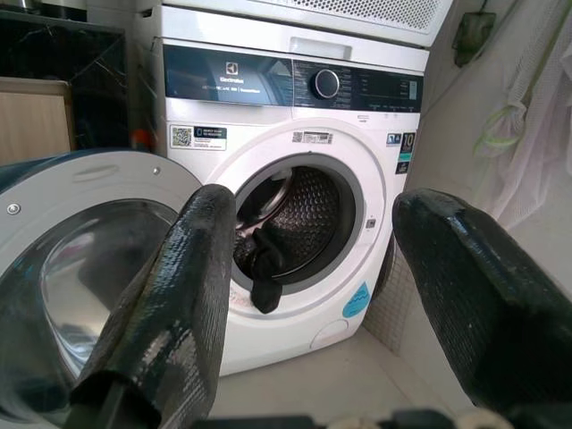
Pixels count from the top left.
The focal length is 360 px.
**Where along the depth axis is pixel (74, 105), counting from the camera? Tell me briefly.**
Measured from the camera, pixel (74, 105) is 0.63 m away.

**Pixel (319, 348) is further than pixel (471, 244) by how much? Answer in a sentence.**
Compared with pixel (471, 244), pixel (319, 348) is farther from the lens by 0.93 m.

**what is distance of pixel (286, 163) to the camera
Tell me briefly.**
The scene depth at pixel (286, 163) is 0.69 m.

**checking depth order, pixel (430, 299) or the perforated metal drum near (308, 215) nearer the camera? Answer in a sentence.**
Of the two, pixel (430, 299) and the perforated metal drum near (308, 215), the one nearest the camera is pixel (430, 299).

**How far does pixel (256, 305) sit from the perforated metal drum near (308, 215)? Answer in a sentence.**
Pixel (256, 305) lies at a distance from the perforated metal drum near (308, 215) of about 0.25 m.

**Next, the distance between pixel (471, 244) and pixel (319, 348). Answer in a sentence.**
A string stretched from pixel (471, 244) to pixel (319, 348) would measure 1.01 m.

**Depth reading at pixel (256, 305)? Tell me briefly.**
The camera sees pixel (256, 305) at a depth of 0.82 m.

